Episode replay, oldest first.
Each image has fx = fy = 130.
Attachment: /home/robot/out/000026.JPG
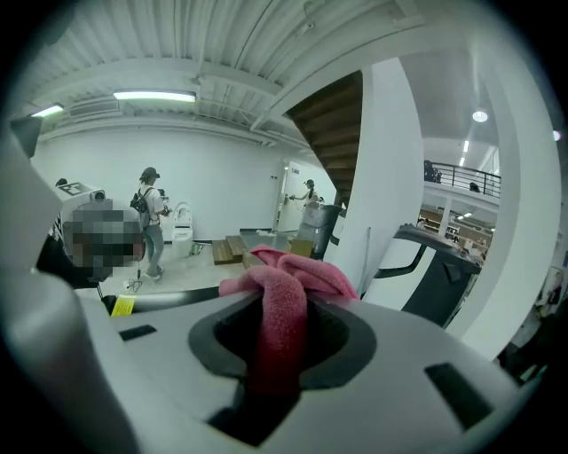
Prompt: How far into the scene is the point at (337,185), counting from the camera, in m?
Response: around 2.74 m

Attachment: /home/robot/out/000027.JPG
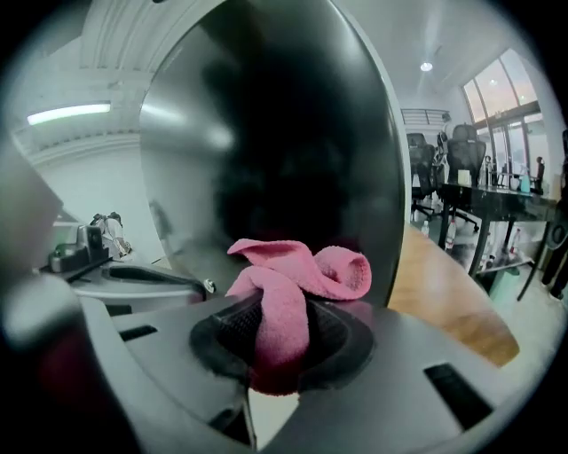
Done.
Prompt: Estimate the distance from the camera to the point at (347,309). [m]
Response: around 0.08 m

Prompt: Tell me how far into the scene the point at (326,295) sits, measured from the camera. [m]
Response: around 0.09 m

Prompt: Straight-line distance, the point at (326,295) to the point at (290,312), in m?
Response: around 0.03 m

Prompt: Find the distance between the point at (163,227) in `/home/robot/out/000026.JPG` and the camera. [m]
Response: around 2.33 m

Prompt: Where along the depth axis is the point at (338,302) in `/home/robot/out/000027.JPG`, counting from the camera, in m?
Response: around 0.09 m

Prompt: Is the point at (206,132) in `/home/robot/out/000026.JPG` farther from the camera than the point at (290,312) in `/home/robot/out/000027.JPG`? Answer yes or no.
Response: yes

